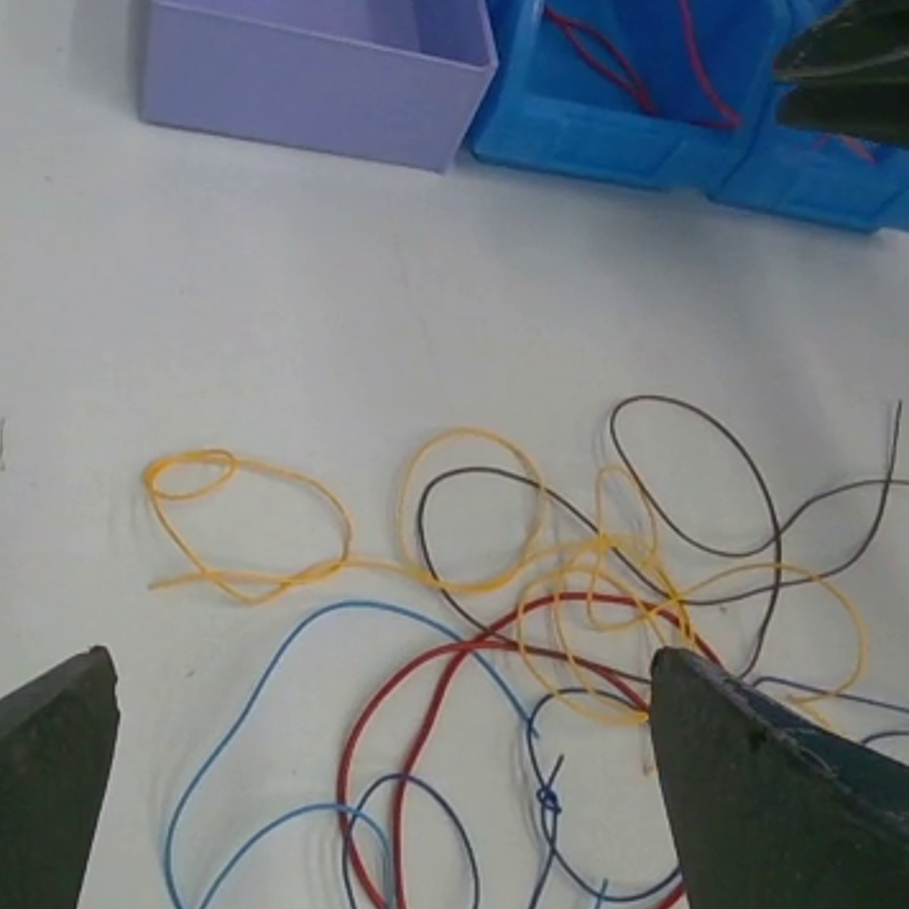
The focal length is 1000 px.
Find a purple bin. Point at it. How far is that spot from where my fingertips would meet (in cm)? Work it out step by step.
Where the fingertips would meet: at (379, 667), depth ≈ 14.9 cm
Purple bin: at (340, 42), depth ≈ 46.7 cm
Ahead = object depth - fingertip depth = 46.7 - 14.9 = 31.8 cm
Right of the fingertips ≈ -2.2 cm
Down from the fingertips ≈ -25.6 cm
Total distance = √(ahead² + right² + down²) = √(31.8² + (-2.2)² + (-25.6)²) = 40.9 cm
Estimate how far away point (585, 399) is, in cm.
51.4
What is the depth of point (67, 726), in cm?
12.5
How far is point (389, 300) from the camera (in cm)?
50.2
